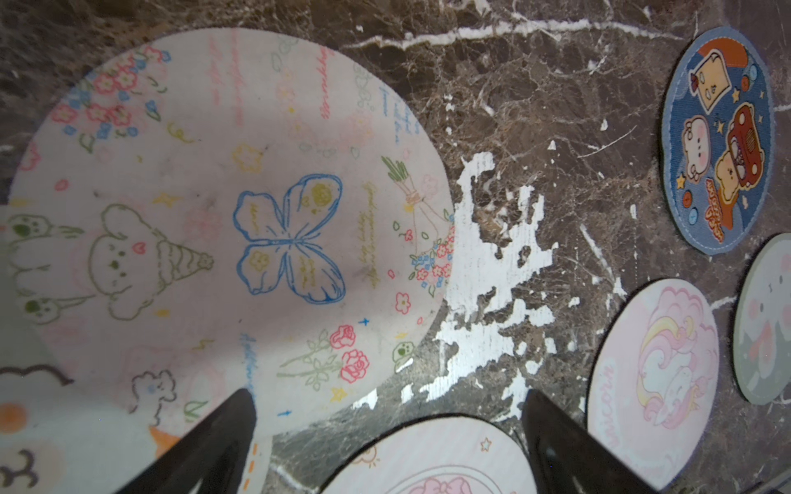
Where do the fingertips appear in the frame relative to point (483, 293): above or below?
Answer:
The fingertips appear below point (483, 293) in the frame.
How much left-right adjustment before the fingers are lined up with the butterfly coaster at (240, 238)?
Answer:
Should be 0.065 metres left.
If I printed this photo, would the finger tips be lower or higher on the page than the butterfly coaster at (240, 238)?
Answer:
In the photo, the finger tips appear lower than the butterfly coaster at (240, 238).
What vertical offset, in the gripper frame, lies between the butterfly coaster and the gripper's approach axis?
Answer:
Estimate: 0.035 metres up.
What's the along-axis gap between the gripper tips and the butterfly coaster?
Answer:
0.048 metres more.
